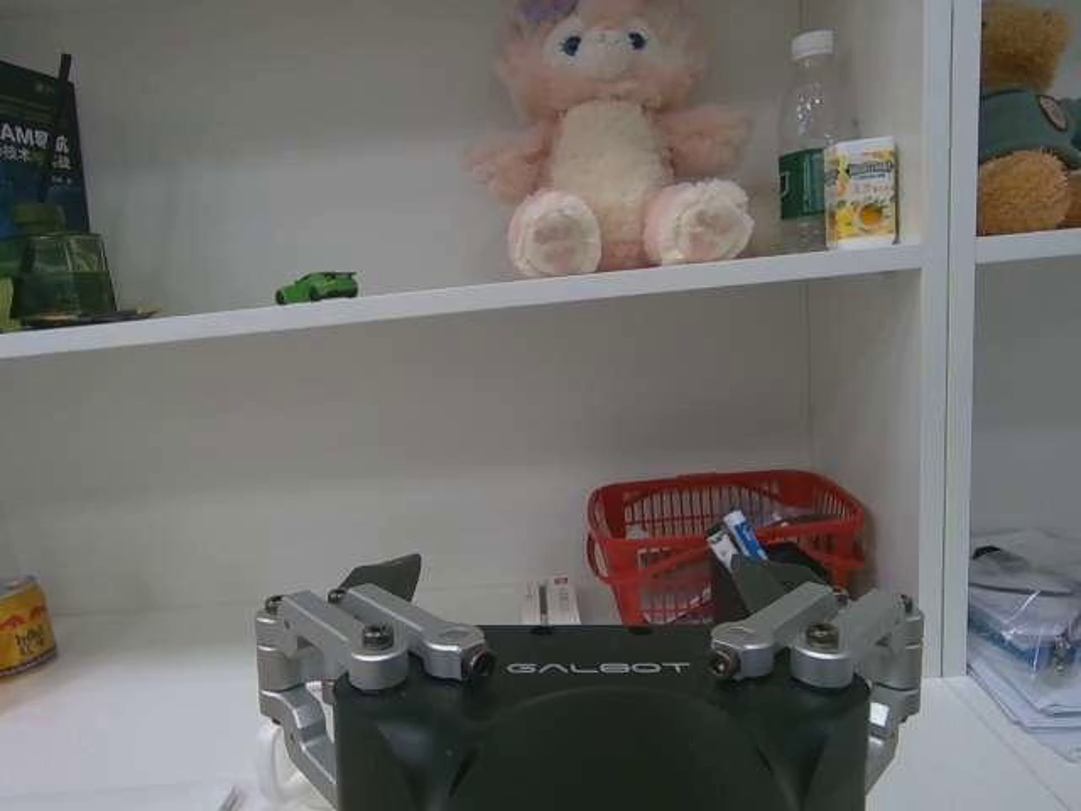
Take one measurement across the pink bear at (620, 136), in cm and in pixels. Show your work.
Actual span ≈ 20.6 cm
Edge pixels: (512, 138), (748, 134)
Apparent span = sqrt((748 - 512)^2 + (138 - 134)^2) = 236 px
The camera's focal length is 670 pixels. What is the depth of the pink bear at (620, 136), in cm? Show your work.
Distance from the camera = focal length * actual span / apparent span = 670 * 20.6 / 236 = 58.5 cm
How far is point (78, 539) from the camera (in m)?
0.804
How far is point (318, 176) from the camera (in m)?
0.711
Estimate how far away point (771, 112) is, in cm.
67.4
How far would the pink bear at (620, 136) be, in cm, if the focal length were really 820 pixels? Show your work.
Distance from the camera = focal length * actual span / apparent span = 820 * 20.6 / 236 = 71.6 cm
